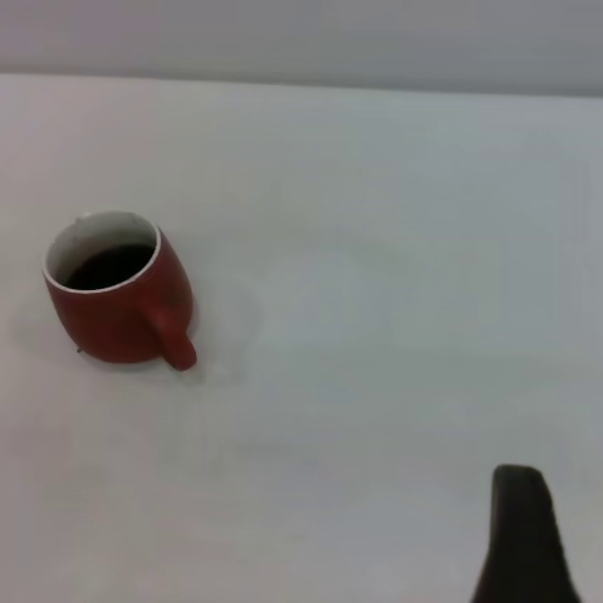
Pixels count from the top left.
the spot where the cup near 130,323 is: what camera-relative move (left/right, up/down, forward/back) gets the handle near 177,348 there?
left: 1.1 in / up: 0.7 in / back: 0.4 in
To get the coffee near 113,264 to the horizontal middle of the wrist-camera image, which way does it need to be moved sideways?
right
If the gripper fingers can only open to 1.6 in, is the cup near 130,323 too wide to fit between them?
yep
